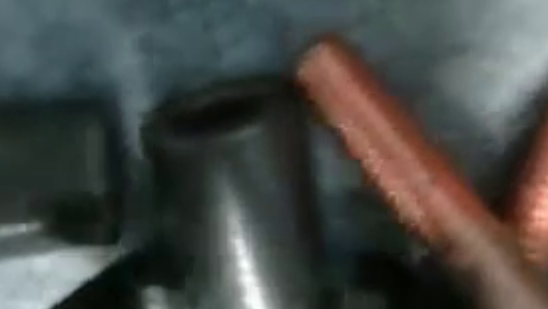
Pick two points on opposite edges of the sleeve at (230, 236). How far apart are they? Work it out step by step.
Physical size: about 1.6 cm
Endpoints: (178, 243), (320, 225)
Size in pixels = sqrt((320 - 178)^2 + (243 - 225)^2) = 143 px
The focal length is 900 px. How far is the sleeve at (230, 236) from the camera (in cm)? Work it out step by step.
Depth = focal length * physical size / size in pixels = 900 * 1.6 / 143 = 10.1 cm
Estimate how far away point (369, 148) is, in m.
0.10
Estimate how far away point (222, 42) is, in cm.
10.4
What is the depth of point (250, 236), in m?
0.10
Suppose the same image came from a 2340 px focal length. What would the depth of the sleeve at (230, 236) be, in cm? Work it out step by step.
Depth = focal length * physical size / size in pixels = 2340 * 1.6 / 143 = 26.2 cm
